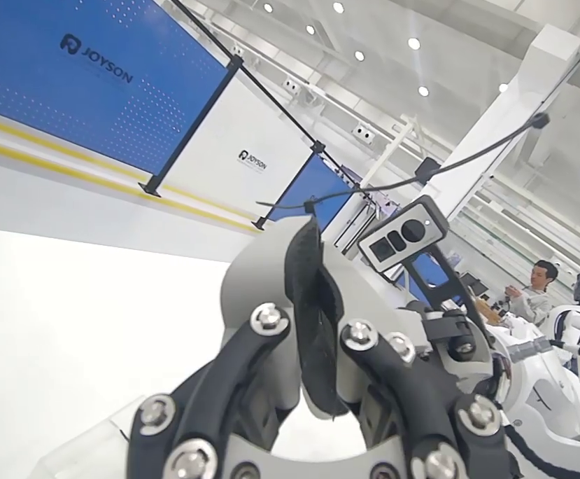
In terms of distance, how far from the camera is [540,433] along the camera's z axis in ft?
0.77

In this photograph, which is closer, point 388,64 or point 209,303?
point 209,303

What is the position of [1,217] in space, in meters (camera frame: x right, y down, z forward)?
(-1.138, -0.087, 1.345)

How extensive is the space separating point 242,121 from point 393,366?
2.85m

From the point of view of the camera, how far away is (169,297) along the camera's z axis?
0.49 metres

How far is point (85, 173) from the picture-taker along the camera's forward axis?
2122mm

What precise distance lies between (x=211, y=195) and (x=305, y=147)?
108.2 cm

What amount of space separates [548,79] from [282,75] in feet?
12.62

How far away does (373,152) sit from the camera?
17.912ft

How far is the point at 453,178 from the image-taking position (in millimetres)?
4212

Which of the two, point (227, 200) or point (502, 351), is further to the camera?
point (227, 200)

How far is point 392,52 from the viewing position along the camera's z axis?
16.493ft

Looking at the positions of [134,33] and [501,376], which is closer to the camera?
[501,376]

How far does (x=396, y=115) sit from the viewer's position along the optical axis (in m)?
5.49

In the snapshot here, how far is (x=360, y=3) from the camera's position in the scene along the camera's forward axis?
482.8 cm

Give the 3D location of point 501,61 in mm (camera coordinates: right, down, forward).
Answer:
(2660, -2246, 3965)

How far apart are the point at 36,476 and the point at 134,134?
2348mm

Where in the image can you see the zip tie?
[292,206]
